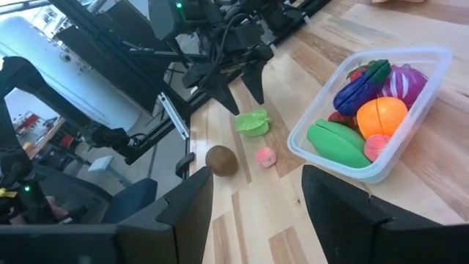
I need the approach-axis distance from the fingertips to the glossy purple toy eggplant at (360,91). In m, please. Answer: 0.177 meters ahead.
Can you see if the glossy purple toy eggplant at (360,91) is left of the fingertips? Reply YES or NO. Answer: NO
